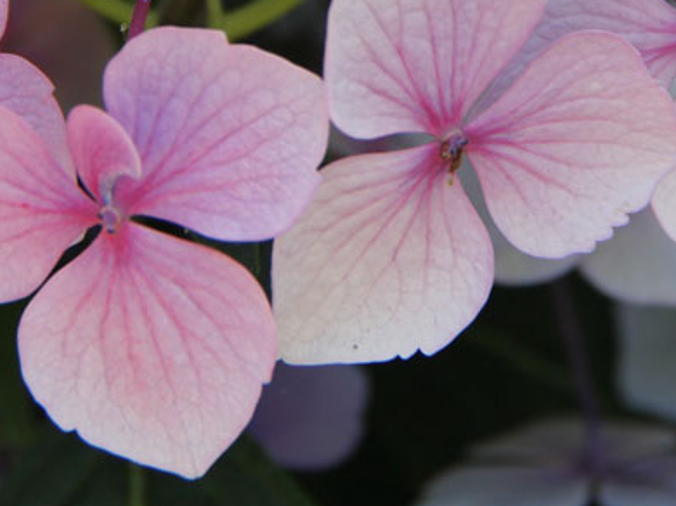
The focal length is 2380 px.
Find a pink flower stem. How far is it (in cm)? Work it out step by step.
Location: (578, 361)
Edge pixels: (560, 276), (597, 453)
Size in the image = √((597 - 560)² + (453 - 276)²) = 181 px
True size ≈ 2.0 cm
Depth = focal length × true size / size in the image = 2380 × 2.0 / 181 = 26.3 cm
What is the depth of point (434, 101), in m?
0.191
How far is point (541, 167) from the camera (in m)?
0.192
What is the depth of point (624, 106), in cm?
18.9
